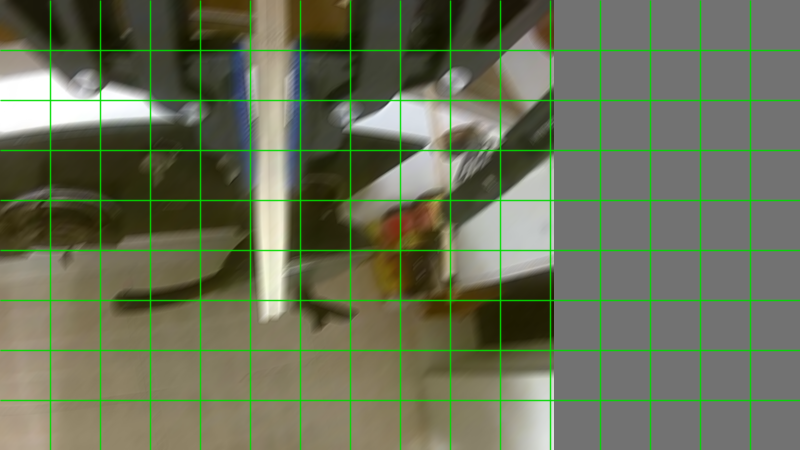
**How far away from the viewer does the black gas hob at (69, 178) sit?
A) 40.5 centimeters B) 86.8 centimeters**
A

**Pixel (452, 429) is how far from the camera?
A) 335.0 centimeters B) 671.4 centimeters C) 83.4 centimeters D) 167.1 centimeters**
C

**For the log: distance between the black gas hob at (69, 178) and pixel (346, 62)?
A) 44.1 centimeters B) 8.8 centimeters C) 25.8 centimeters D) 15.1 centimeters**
A

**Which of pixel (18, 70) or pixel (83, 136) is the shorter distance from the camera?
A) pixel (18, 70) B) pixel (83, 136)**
A

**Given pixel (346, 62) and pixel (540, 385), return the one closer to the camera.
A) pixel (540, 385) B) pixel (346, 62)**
B

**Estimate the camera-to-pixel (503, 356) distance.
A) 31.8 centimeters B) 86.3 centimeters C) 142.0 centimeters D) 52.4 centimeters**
B

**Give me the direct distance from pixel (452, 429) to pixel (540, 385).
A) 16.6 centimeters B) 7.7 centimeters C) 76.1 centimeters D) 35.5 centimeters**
D

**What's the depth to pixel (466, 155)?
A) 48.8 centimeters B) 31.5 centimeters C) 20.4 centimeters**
A

